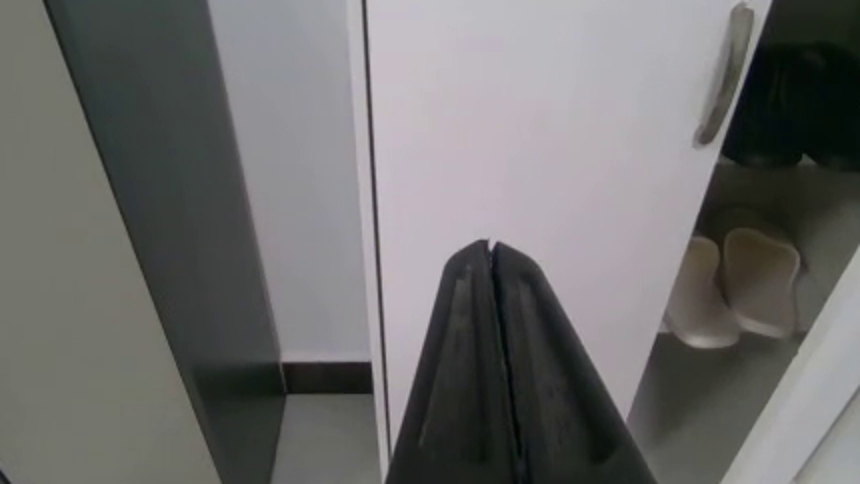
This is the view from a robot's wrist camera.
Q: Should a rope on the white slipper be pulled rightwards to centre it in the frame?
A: No
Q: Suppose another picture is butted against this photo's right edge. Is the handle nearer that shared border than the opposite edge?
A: Yes
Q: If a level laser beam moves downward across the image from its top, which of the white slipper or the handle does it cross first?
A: The handle
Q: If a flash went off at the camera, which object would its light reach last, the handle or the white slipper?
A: The white slipper
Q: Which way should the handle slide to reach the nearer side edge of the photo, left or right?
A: Right
